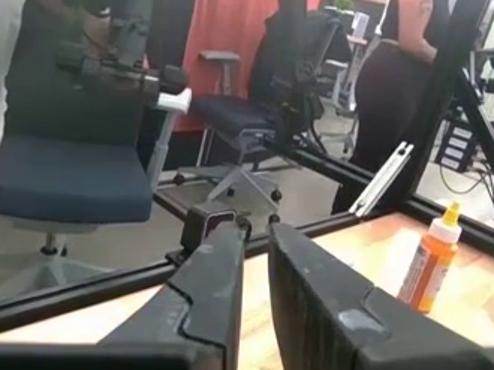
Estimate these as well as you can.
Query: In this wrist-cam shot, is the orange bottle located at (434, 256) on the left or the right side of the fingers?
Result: Right for the orange bottle located at (434, 256).
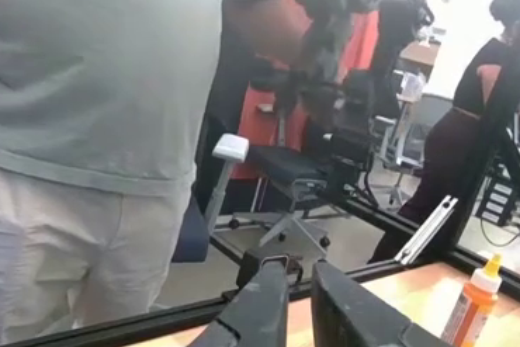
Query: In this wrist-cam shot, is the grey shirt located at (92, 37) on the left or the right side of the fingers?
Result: Left for the grey shirt located at (92, 37).
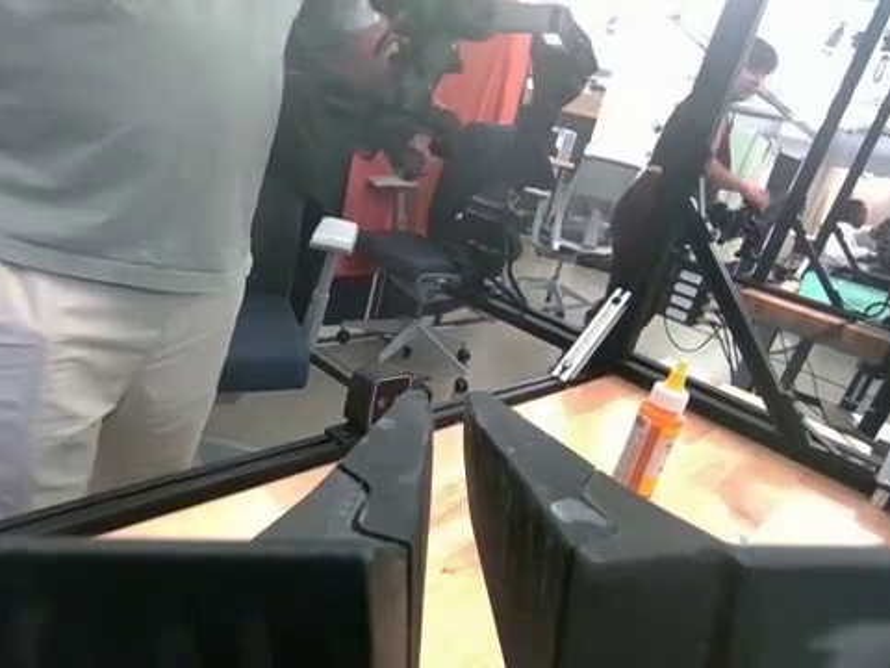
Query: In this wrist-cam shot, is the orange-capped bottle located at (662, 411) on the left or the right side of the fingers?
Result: Right for the orange-capped bottle located at (662, 411).
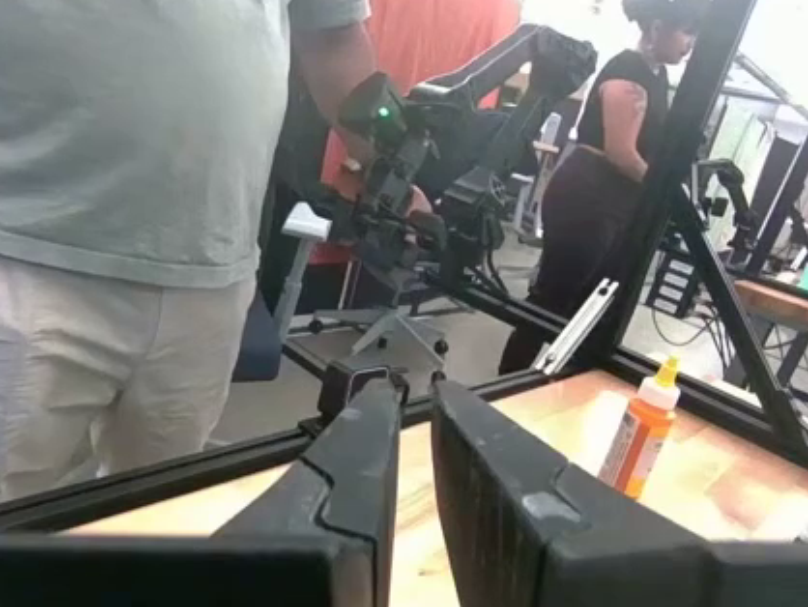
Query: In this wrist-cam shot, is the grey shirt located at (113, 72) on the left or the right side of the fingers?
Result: Left for the grey shirt located at (113, 72).
